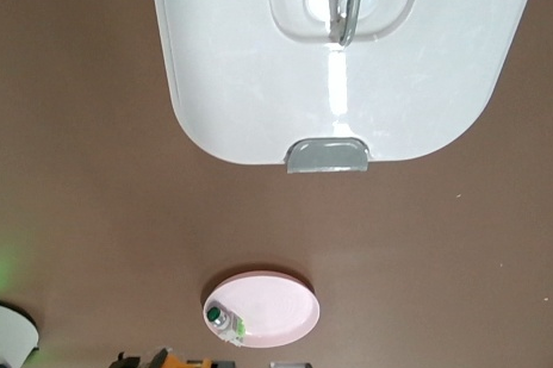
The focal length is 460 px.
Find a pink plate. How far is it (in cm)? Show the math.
Location: (277, 307)
Edge pixels: (203, 309), (318, 309)
Size in the image = 318 - 203 = 115 px
Physical size ≈ 18.3 cm
Depth = focal length · physical size / size in the image = 460 · 18.3 / 115 = 73.2 cm
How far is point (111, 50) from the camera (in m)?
0.465
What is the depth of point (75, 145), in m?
0.542
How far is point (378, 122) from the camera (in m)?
0.346
